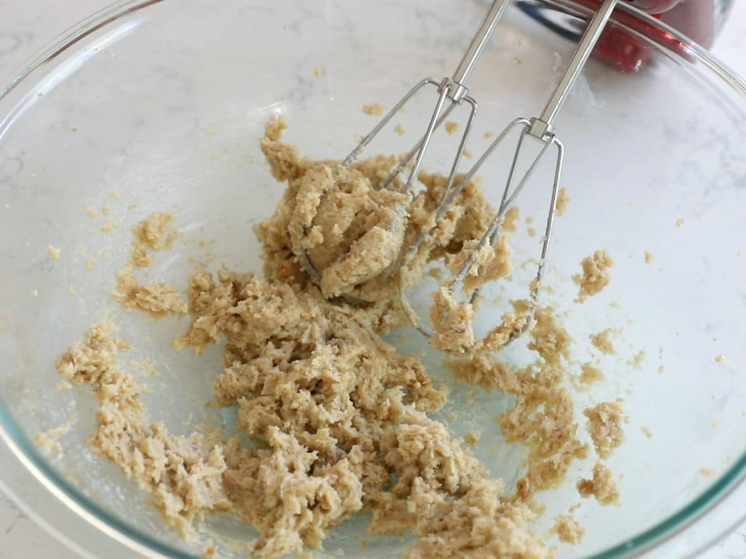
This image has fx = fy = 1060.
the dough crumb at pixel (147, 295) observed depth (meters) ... 0.38
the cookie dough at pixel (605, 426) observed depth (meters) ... 0.36
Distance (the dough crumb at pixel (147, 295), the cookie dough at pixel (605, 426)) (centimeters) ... 17
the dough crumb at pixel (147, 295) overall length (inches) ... 1
